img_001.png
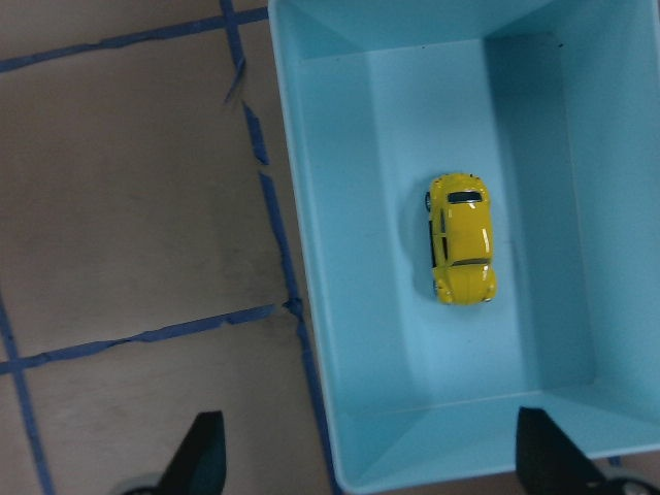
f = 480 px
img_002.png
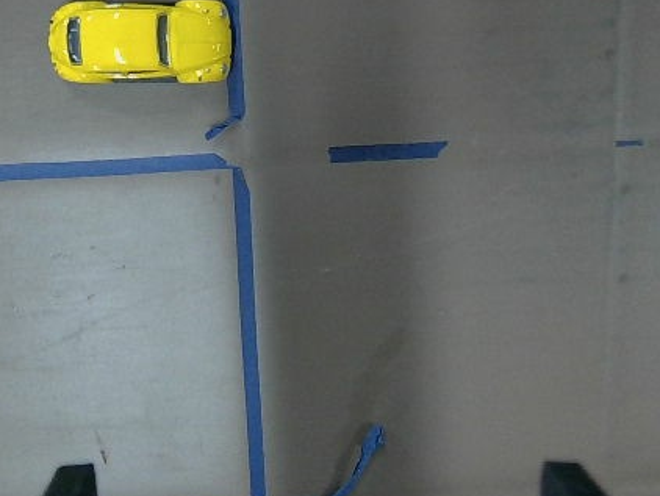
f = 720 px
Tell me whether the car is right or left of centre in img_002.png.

left

